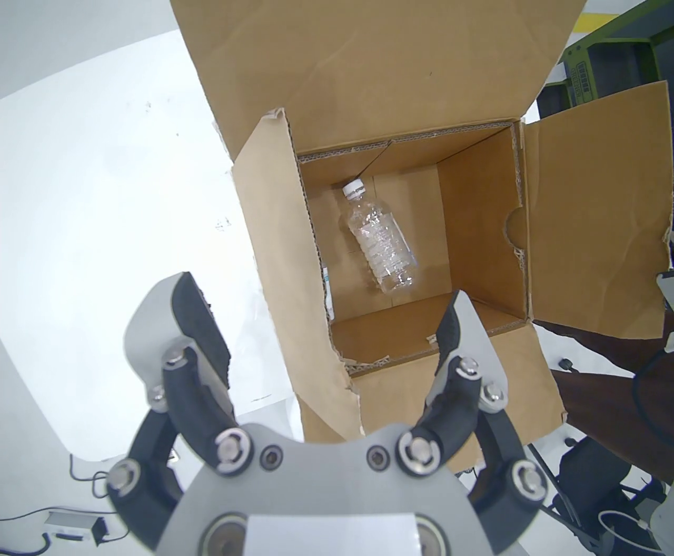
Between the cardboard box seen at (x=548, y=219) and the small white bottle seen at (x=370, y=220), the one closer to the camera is the cardboard box.
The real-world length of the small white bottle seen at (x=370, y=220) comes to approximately 0.175m.
